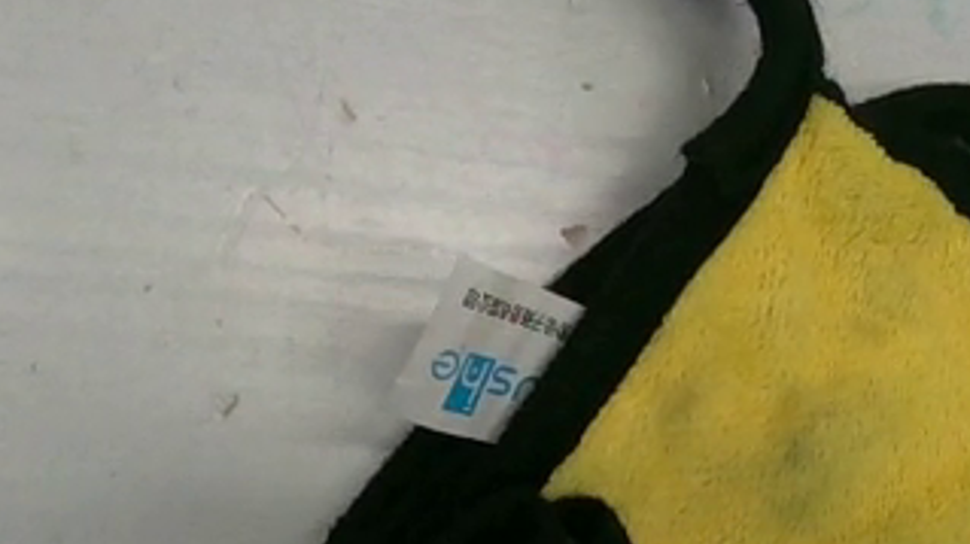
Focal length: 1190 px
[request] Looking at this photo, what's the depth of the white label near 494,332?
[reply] about 0.148 m
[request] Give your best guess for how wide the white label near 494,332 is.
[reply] about 0.015 m
